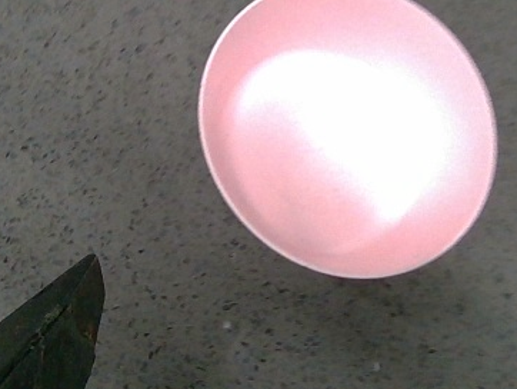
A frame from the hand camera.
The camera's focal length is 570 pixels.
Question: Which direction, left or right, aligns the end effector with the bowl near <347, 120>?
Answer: right

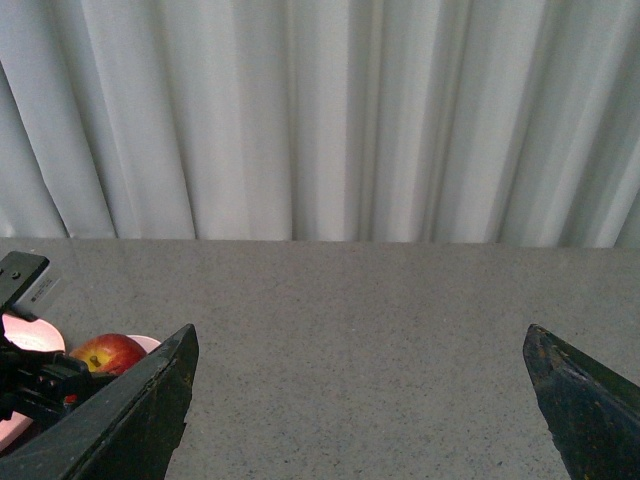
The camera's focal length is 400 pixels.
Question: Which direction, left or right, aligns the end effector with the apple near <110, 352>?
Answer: left

